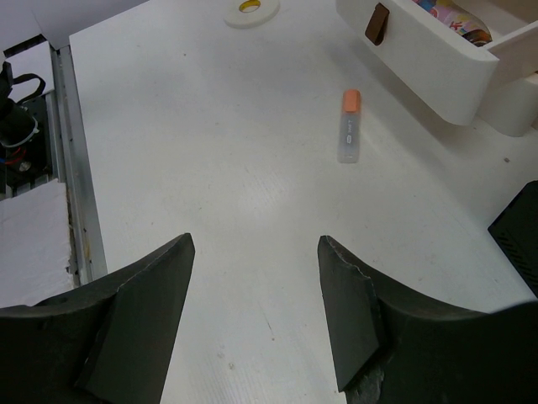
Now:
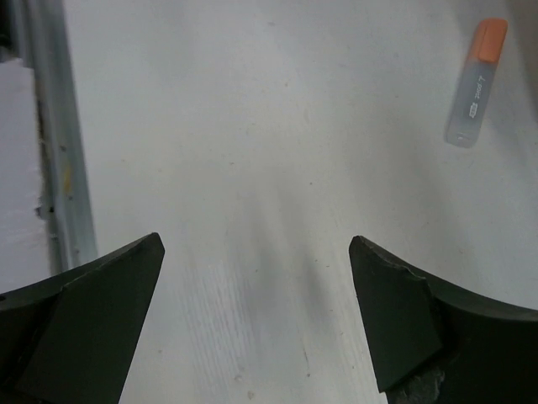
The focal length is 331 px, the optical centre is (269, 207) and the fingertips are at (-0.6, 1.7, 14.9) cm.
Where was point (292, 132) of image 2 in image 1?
[239, 180]
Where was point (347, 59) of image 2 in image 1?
[268, 131]
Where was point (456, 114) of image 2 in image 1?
[340, 144]
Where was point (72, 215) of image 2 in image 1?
[91, 272]
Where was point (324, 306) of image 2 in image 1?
[277, 286]
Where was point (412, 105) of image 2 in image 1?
[313, 146]
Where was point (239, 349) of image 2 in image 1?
[218, 332]
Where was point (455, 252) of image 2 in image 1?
[362, 228]
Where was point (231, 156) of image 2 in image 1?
[199, 203]
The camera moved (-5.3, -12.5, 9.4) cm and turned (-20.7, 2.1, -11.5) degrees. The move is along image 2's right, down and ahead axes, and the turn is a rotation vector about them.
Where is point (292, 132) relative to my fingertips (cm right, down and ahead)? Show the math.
Match in image 1: (239, 180)
Lens distortion: small
Without the rotation = (239, 180) rotated by (20.7, -2.1, 11.5) degrees = (242, 43)
Parallax in y = 43 − 132 = -89 px
Pixels from centre = 43 − 207 = -164 px
Depth = (focal length × move down − pixels from centre × move ahead) ÷ parallax = (331 × (-12.5) − (-164) × 9.4) ÷ (-89) = (-4137.5 − (-1541.6)) ÷ (-89) = -2595.9 ÷ (-89) = 29.2 cm
Right of the camera = (x − centre x) × depth ÷ focal length = (292 − 269) × 29.2 ÷ 331 = 2.0 cm
Down from the camera = (y − centre y) × depth ÷ focal length = (132 − 207) × 29.2 ÷ 331 = -6.6 cm
From the fingertips = (right, down, depth) − fingertips = (2.0, -6.6, 29.2) − (-0.6, 1.7, 14.9) = (2.6, -8.3, 14.3) cm
Between the fingers? no
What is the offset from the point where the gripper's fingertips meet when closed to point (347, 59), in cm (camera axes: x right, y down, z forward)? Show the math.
Match in image 1: (268, 131)
Lens distortion: small
Without the rotation = (268, 131) rotated by (20.7, -2.1, 11.5) degrees = (286, -12)
Parallax in y = -12 − 59 = -71 px
Pixels from centre = -12 − 207 = -219 px
Depth = (focal length × move down − pixels from centre × move ahead) ÷ parallax = (331 × (-12.5) − (-219) × 9.4) ÷ (-71) = (-4137.5 − (-2058.6)) ÷ (-71) = -2078.9 ÷ (-71) = 29.3 cm
Right of the camera = (x − centre x) × depth ÷ focal length = (347 − 269) × 29.3 ÷ 331 = 6.9 cm
Down from the camera = (y − centre y) × depth ÷ focal length = (59 − 207) × 29.3 ÷ 331 = -13.1 cm
From the fingertips = (right, down, depth) − fingertips = (6.9, -13.1, 29.3) − (-0.6, 1.7, 14.9) = (7.5, -14.8, 14.4) cm
Between the fingers? no
